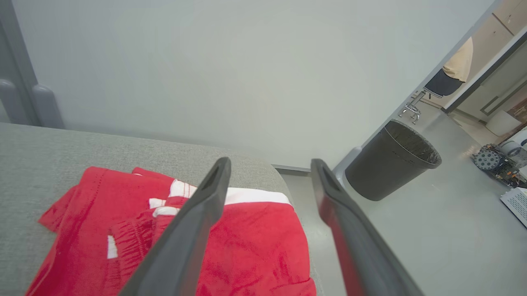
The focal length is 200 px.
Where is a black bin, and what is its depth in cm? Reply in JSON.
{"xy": [391, 165], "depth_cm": 83.3}
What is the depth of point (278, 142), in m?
0.727
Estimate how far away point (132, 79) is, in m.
0.468
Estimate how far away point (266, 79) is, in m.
0.543
